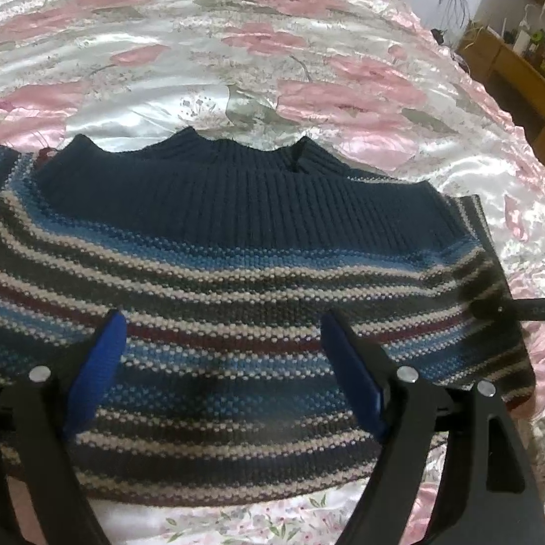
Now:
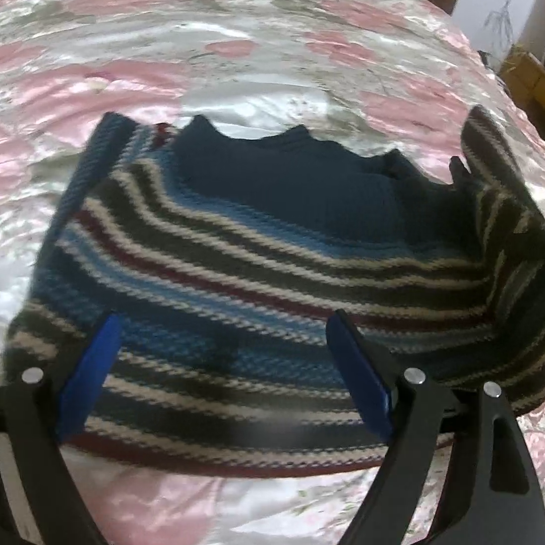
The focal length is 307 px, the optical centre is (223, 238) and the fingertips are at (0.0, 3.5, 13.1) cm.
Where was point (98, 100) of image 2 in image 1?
out of view
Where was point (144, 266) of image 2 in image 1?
[8, 294]
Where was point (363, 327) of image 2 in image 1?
[235, 351]
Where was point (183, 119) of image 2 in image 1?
[66, 140]
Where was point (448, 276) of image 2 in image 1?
[357, 283]
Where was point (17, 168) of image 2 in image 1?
out of view
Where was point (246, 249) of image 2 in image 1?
[100, 271]
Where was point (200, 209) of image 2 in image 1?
[62, 233]
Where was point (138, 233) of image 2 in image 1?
[4, 263]
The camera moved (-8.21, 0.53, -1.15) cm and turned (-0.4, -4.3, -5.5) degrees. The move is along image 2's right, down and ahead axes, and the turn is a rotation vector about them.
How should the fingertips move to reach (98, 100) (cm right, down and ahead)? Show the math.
In image 1: out of view, so can't triangulate
Depth ≈ 27.5 cm
Right of the camera ≈ -12.9 cm
Down from the camera ≈ -14.2 cm
Offset = (right, down, depth) − fingertips = (-12.9, -14.2, 27.5) − (0.0, 3.5, 13.1) = (-12.9, -17.7, 14.4) cm
Between the fingers? no
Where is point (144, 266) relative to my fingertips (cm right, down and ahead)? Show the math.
In image 1: (8, 294)
Lens distortion: too large to triangulate
Depth ≈ 18.2 cm
Right of the camera = (x − centre x) × depth / focal length = (144 − 223) × 18.2 / 307 = -4.7 cm
Down from the camera = (y − centre y) × depth / focal length = (266 − 238) × 18.2 / 307 = 1.7 cm
Offset = (right, down, depth) − fingertips = (-4.7, 1.7, 18.2) − (0.0, 3.5, 13.1) = (-4.7, -1.8, 5.1) cm
Between the fingers? no
